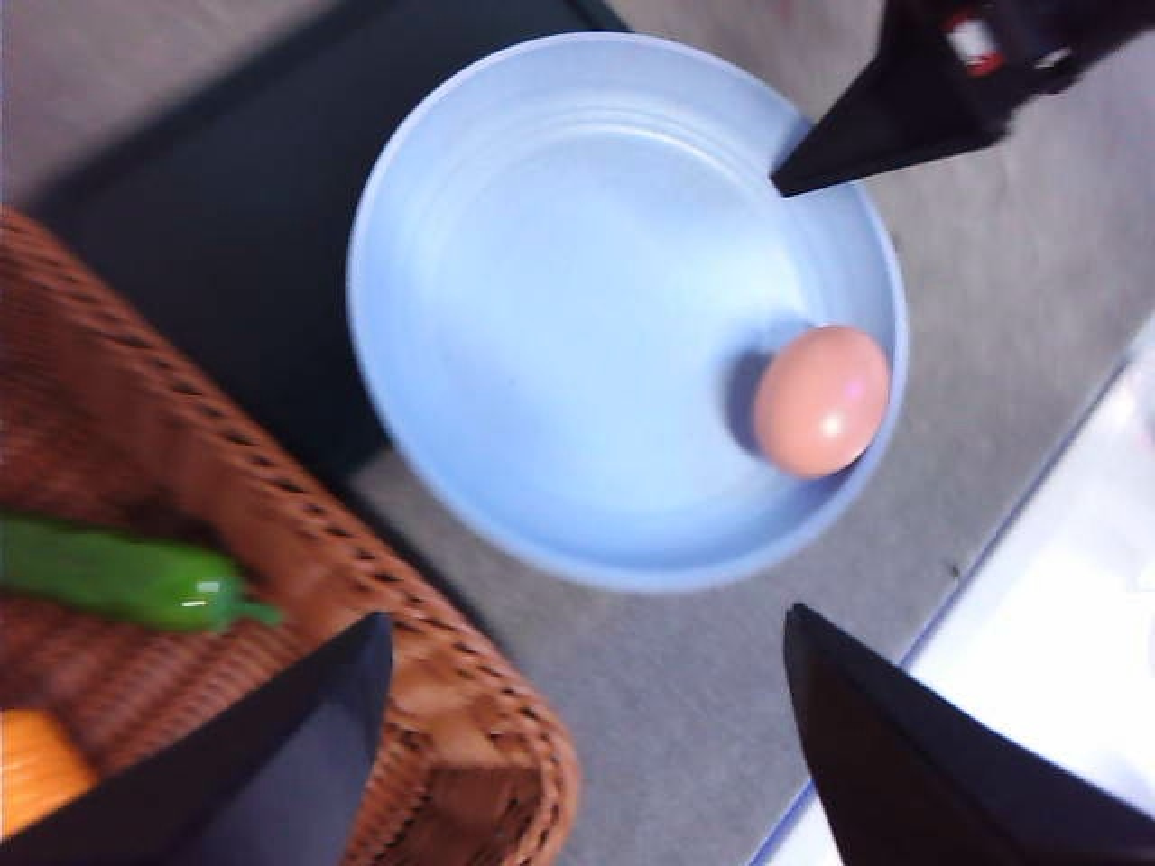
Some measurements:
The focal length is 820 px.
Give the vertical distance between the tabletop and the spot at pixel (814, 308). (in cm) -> about 5.7 cm
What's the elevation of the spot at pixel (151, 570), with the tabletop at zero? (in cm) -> about 4.3 cm
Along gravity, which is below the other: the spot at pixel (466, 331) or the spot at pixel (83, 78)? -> the spot at pixel (83, 78)
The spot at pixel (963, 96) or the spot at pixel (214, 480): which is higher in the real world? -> the spot at pixel (963, 96)
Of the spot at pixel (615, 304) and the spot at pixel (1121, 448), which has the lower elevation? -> the spot at pixel (1121, 448)
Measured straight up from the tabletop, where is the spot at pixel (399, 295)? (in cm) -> about 6.0 cm
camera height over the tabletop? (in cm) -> about 34.4 cm
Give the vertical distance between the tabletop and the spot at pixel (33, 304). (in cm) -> about 4.7 cm
